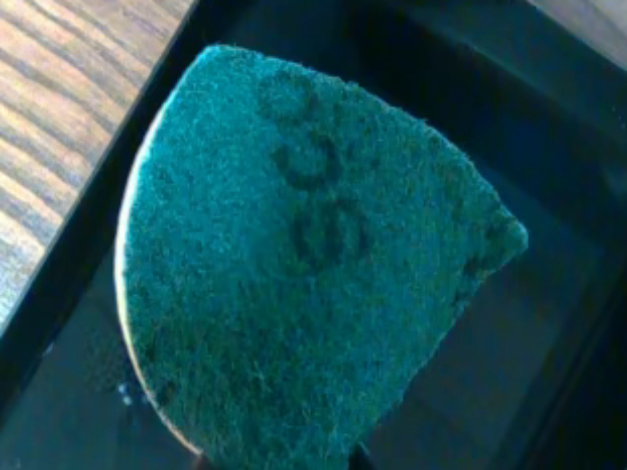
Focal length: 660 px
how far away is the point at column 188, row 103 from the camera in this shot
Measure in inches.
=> 3.4 inches.
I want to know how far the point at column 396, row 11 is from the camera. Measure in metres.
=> 0.232 metres.
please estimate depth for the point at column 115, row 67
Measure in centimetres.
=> 22.0 centimetres.
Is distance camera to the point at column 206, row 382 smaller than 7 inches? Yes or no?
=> Yes.
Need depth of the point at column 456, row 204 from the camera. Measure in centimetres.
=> 9.1 centimetres.
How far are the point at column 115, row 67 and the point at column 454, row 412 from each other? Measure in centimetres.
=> 17.0 centimetres.
